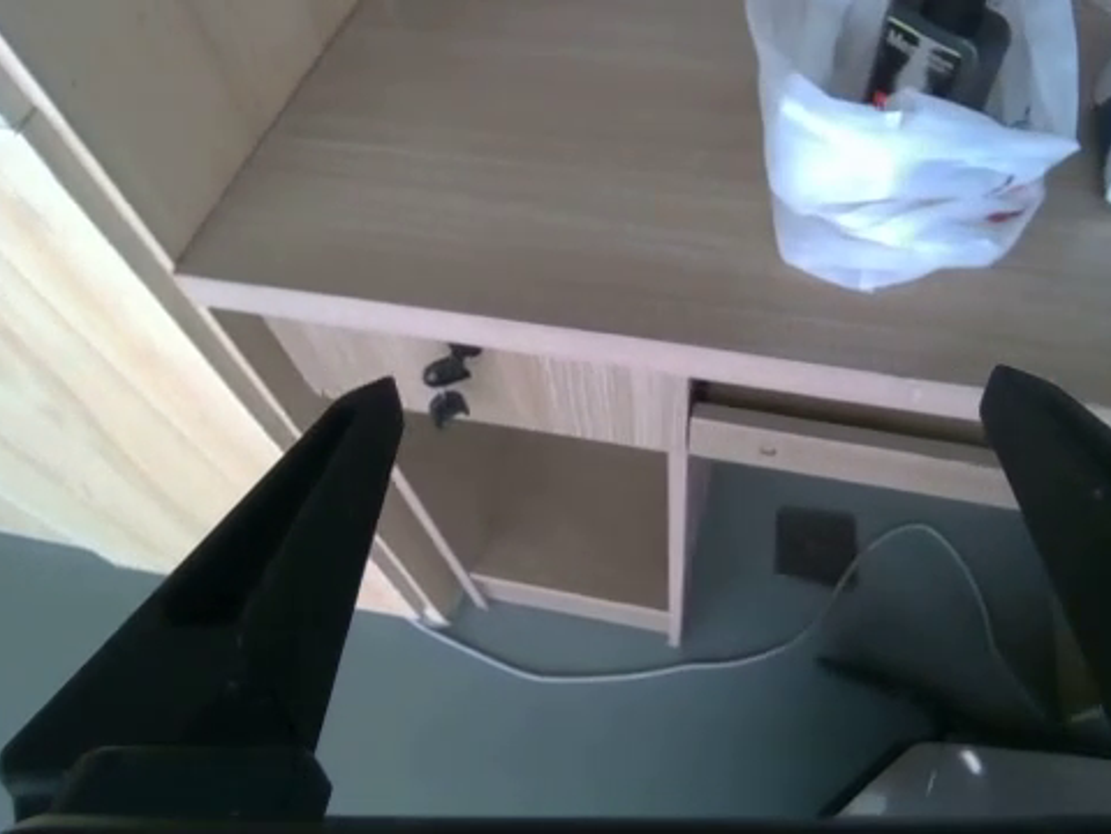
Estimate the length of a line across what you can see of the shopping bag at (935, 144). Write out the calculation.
Real size ≈ 15.3 cm
Endpoints: (767, 144), (1075, 144)
Apparent size = 1075 − 767 = 308 px
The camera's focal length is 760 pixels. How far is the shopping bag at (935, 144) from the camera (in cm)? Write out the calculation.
Distance = focal length × real size / apparent size = 760 × 15.3 / 308 = 37.8 cm
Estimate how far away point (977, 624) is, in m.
1.003
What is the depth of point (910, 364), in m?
0.396
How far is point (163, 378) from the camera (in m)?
0.536
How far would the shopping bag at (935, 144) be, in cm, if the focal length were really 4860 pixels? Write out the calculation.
Distance = focal length × real size / apparent size = 4860 × 15.3 / 308 = 241.4 cm
